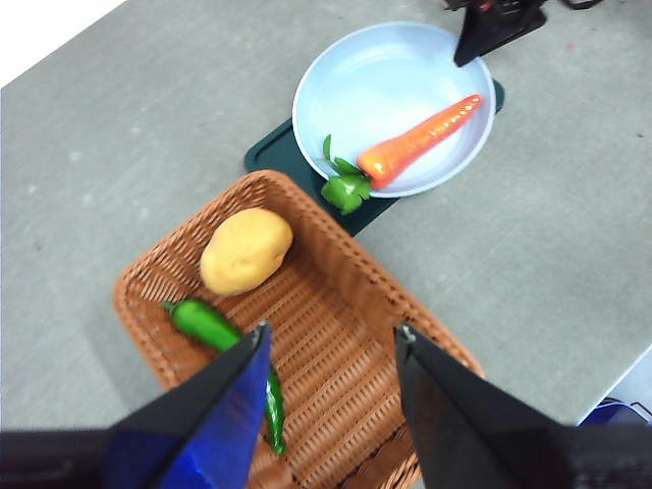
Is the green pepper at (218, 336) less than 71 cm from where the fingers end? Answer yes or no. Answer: yes
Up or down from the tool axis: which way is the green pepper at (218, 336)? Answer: down
